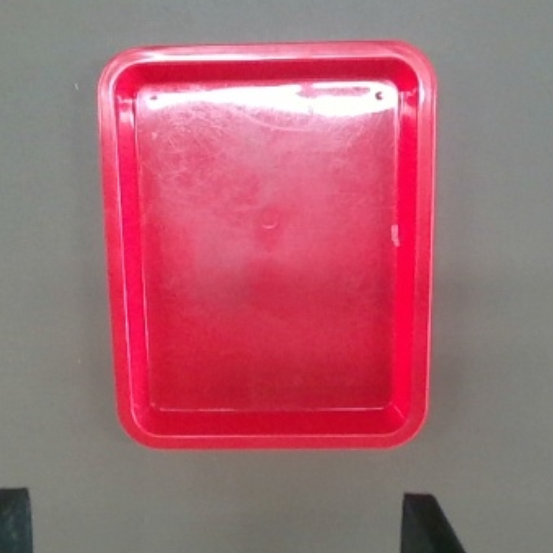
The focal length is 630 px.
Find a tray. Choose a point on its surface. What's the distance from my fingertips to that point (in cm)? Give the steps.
Where the fingertips would meet: at (223, 508), depth ~ 16.4 cm
Tray: at (269, 168), depth ~ 52.8 cm
Ahead = object depth - fingertip depth = 52.8 - 16.4 = 36.4 cm
Right of the fingertips ~ 1.5 cm
Down from the fingertips ~ -15.1 cm
Straight-line distance = sqrt(ahead**2 + right**2 + down**2) = sqrt(36.4**2 + 1.5**2 + (-15.1)**2) = 39.4 cm
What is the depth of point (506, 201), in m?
0.528
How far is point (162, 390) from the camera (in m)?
0.565
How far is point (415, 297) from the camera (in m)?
0.528
